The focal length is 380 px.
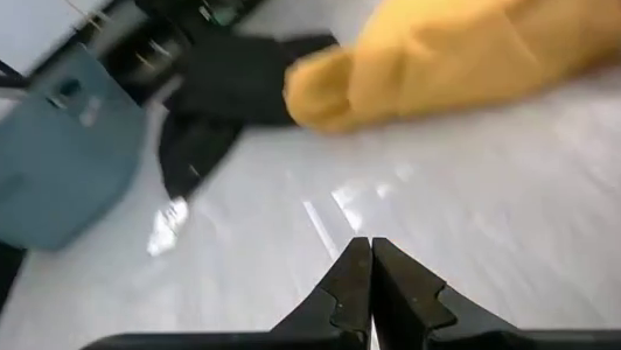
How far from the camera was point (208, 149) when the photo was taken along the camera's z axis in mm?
376

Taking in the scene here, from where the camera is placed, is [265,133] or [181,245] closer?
[181,245]

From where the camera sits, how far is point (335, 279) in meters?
0.077

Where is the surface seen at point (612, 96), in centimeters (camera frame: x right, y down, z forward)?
(15.0, -3.9, 18.0)

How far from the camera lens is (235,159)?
0.371 meters

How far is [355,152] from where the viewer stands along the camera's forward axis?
0.271m

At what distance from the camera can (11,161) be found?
382mm

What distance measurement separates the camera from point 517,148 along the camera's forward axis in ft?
0.635

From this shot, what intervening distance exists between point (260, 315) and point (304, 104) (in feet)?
0.487

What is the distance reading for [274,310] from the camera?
22.0 centimetres

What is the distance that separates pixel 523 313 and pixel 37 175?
1.458 ft

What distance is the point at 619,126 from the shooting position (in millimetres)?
168

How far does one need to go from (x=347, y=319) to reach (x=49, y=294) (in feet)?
1.555

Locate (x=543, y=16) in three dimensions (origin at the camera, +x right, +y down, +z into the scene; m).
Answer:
(0.117, -0.079, 0.186)

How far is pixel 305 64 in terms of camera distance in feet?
0.923

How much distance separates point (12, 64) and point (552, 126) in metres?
3.317

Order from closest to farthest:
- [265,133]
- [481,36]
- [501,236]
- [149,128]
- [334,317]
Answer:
[334,317]
[501,236]
[481,36]
[265,133]
[149,128]

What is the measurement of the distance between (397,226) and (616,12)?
0.482ft

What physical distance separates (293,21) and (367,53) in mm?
334

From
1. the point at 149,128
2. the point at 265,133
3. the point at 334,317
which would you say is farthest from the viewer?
the point at 149,128

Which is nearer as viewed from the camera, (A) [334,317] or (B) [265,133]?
(A) [334,317]

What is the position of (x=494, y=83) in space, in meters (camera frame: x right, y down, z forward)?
(0.100, -0.050, 0.204)

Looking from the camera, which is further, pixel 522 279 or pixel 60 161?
pixel 60 161
